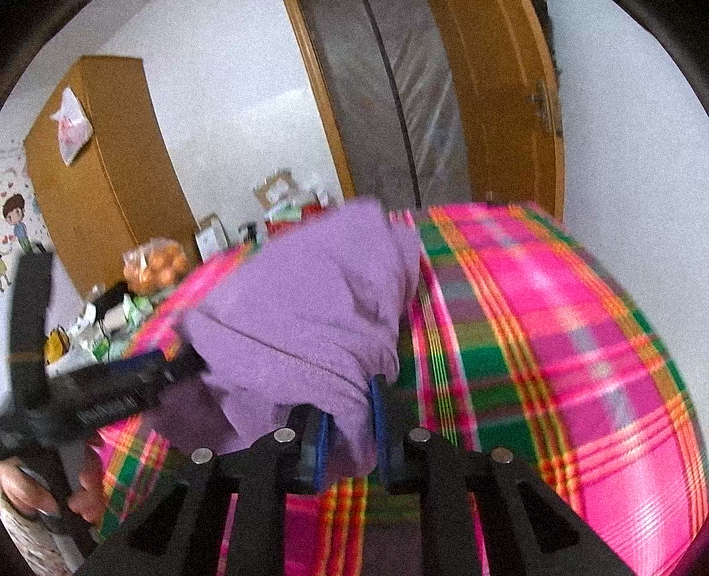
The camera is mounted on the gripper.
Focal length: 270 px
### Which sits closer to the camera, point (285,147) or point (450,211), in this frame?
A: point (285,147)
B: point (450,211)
B

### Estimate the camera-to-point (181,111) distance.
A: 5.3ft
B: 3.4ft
B

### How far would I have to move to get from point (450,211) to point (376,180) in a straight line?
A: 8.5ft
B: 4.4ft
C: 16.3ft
B

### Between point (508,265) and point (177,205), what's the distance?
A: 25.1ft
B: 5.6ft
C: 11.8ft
B

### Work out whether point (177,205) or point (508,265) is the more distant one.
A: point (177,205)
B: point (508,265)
A

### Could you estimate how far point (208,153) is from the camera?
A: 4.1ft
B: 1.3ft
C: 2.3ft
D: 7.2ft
A

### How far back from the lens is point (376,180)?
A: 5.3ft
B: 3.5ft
A

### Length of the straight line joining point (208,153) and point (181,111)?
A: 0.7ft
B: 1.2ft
B

